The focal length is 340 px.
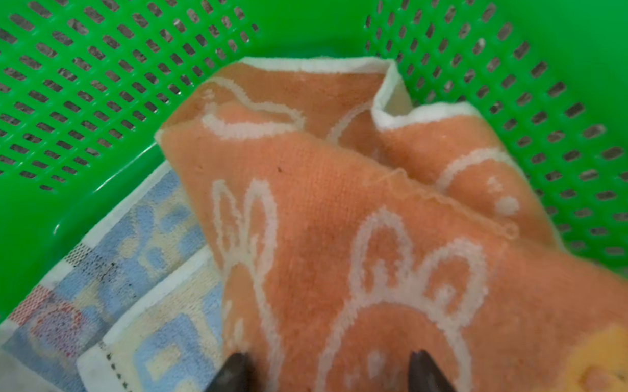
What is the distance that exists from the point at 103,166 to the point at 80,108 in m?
0.04

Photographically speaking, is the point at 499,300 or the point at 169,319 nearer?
the point at 499,300

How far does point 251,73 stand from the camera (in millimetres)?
140

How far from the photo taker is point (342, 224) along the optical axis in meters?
0.09

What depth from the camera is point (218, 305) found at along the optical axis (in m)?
0.16

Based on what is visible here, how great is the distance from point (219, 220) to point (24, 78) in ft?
0.31

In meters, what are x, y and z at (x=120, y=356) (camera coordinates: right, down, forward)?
(-0.089, 0.069, 0.166)

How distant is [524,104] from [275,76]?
0.297ft

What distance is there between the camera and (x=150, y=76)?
15.9cm

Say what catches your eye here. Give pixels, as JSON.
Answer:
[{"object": "orange towel", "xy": [370, 186]}]

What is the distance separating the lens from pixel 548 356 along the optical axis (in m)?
0.09

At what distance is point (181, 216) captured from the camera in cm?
17.3

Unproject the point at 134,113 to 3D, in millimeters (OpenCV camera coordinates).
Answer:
(-86, -38, 168)

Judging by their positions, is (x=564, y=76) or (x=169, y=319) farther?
(x=169, y=319)

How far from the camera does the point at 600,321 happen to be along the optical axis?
8.0cm

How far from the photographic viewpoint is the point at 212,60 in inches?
6.51
